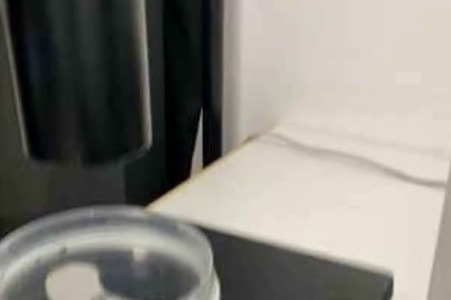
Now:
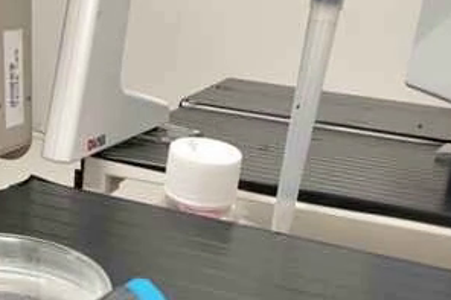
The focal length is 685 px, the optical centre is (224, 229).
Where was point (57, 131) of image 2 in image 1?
out of view
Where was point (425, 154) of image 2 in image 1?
out of view
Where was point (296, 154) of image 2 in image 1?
out of view
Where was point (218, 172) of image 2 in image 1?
out of view
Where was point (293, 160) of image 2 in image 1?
out of view
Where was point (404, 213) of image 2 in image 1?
out of view
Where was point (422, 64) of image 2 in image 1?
out of view
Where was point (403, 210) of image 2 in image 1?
out of view
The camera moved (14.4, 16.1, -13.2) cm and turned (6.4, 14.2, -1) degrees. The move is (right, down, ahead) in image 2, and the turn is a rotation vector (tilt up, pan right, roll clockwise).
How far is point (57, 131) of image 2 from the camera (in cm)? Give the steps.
In image 1: out of view, so can't triangulate
Depth ≈ 38.9 cm
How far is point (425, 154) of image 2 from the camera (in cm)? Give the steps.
In image 1: out of view, so can't triangulate
Depth ≈ 56.0 cm
